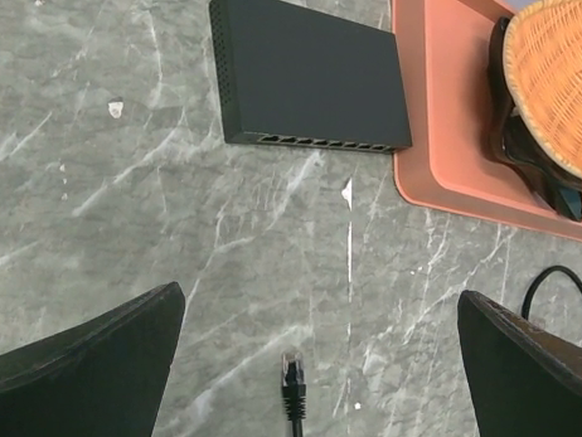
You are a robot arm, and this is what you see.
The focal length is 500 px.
- Would the plug at pixel column 291, row 372 need to be moved right to sit directly in line with the unmoving gripper? Reply YES or NO.
- YES
- To line up with the switch port at pixel column 313, row 140, does the gripper go right or left?
- left
- Assess: does a 1 in forward motion of the gripper leave the fingertips short of the plug at pixel column 291, row 372? Reply YES or NO.
- YES
- Image question: is the switch port at pixel column 313, row 140 up or down from the plug at pixel column 291, row 372?
- up
